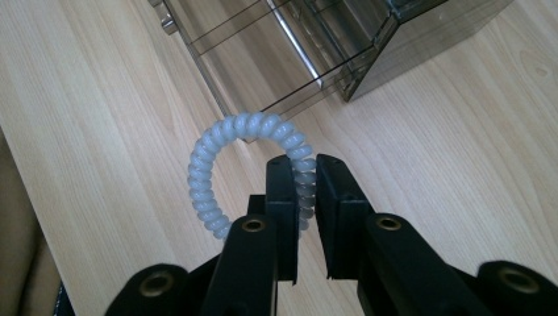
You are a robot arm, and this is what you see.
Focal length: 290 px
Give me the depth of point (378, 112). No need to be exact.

23 cm from the camera.

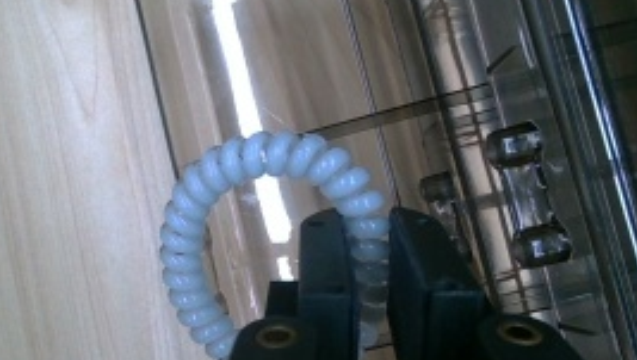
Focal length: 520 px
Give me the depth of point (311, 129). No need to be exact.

22 cm from the camera.

